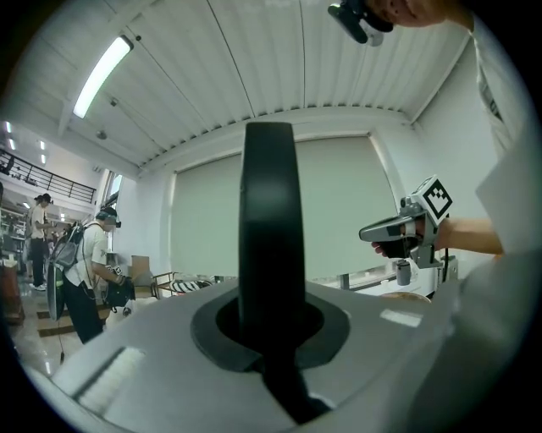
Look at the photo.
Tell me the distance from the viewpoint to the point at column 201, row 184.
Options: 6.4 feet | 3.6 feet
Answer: 6.4 feet
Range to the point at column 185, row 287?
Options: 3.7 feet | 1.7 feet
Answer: 3.7 feet
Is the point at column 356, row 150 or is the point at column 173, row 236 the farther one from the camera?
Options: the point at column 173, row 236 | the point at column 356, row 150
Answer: the point at column 173, row 236
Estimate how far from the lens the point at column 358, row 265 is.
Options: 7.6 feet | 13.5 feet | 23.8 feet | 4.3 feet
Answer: 4.3 feet
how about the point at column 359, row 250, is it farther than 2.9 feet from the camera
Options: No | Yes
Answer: Yes
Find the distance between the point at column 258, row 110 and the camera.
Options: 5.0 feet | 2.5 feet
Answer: 5.0 feet
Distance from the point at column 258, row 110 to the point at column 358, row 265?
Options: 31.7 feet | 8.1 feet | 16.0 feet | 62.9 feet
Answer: 8.1 feet
